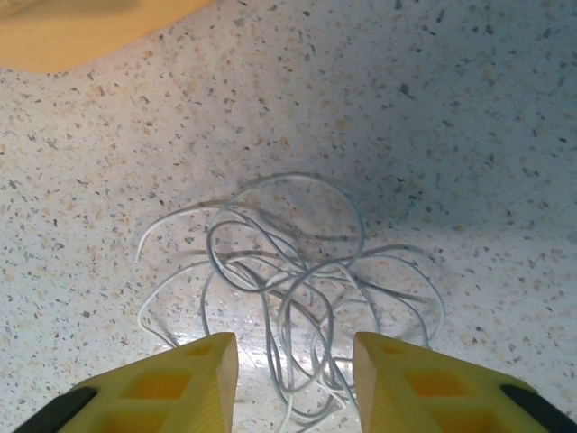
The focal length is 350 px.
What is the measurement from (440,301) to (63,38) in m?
0.170

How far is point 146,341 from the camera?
172 millimetres

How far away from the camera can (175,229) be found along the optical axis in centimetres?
16.1

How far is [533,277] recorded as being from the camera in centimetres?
13.5

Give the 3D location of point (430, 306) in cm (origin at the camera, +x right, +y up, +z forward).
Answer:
(5.8, -3.5, 14.4)

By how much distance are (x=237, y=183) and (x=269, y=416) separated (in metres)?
0.109

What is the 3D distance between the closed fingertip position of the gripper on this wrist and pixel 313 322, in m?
0.061

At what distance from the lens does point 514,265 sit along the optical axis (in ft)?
0.445

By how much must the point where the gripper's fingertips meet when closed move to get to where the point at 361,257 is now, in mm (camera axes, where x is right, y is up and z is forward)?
(28, 19, 53)

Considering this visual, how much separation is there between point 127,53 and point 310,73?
8.2 centimetres

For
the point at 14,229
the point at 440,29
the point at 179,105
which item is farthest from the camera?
the point at 14,229

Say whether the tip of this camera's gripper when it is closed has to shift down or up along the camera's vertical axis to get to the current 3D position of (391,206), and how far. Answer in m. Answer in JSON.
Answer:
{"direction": "up", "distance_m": 0.040}

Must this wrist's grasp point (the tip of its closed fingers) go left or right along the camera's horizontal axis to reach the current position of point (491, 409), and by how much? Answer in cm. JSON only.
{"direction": "right", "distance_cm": 3.1}

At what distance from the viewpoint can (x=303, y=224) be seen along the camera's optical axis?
149 millimetres

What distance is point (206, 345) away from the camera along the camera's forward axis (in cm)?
8.2

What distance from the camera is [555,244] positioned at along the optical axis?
132 mm

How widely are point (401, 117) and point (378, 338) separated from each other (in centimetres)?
8.8

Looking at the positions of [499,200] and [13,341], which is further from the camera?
[13,341]

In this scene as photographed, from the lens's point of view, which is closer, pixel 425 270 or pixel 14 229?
pixel 425 270

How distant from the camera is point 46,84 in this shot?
16.3 centimetres

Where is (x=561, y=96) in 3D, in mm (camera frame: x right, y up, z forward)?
(97, 44, 125)

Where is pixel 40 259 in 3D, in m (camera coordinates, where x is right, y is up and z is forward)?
(-0.127, -0.020, 0.177)

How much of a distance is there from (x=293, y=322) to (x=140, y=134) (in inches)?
4.26

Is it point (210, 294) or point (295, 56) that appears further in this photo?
point (210, 294)

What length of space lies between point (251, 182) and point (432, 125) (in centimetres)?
7.6

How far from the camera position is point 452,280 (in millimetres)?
141

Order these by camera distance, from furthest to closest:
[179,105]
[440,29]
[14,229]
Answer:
[14,229] > [179,105] > [440,29]
